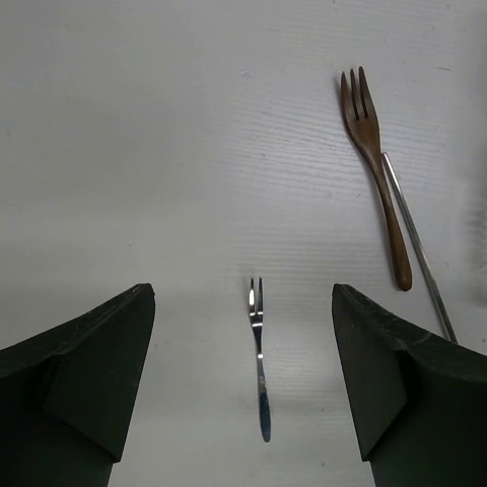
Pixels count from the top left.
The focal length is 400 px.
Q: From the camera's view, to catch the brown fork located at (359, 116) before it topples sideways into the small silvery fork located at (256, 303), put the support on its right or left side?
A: Left
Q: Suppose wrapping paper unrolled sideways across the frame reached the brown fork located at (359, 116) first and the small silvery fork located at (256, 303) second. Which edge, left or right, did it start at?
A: Right
